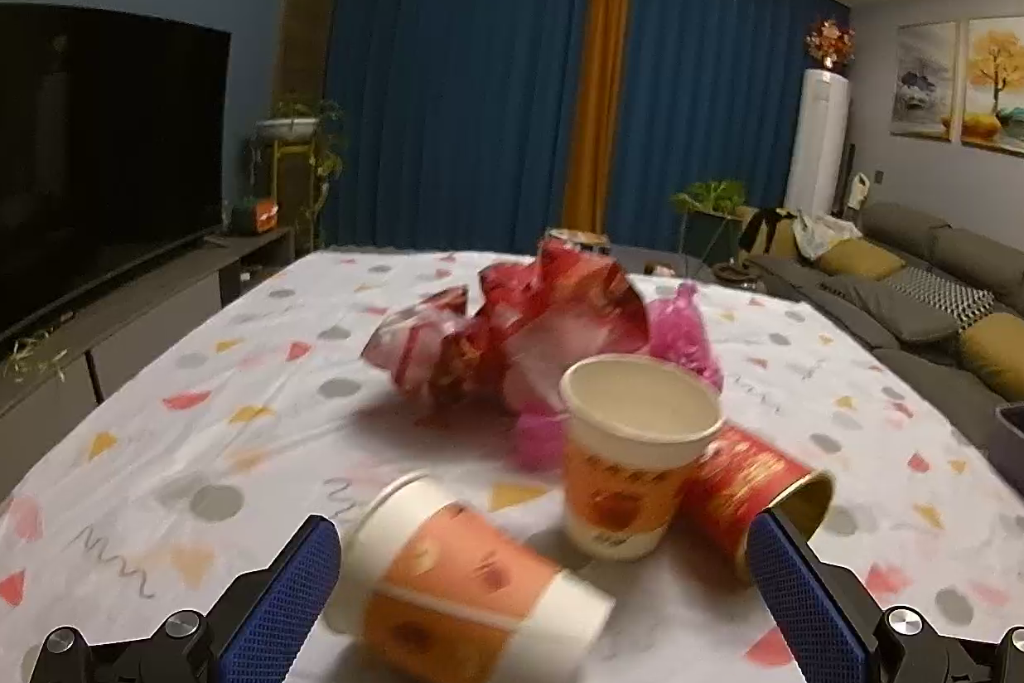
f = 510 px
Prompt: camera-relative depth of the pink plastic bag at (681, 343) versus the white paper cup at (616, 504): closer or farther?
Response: farther

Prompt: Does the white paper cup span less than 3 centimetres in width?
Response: No.

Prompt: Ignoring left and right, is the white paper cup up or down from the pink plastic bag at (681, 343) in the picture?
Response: down

